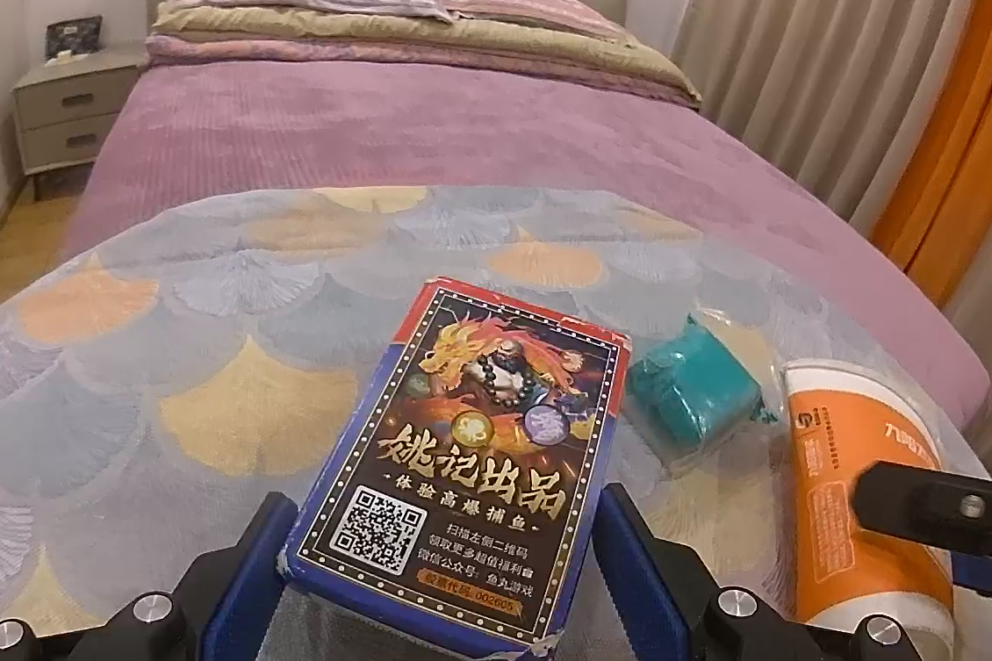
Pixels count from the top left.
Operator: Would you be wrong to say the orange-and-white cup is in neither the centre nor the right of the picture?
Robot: yes
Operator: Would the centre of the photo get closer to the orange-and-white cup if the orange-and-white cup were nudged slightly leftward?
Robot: yes
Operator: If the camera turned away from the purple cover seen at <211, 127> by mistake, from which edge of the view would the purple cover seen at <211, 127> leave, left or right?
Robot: left
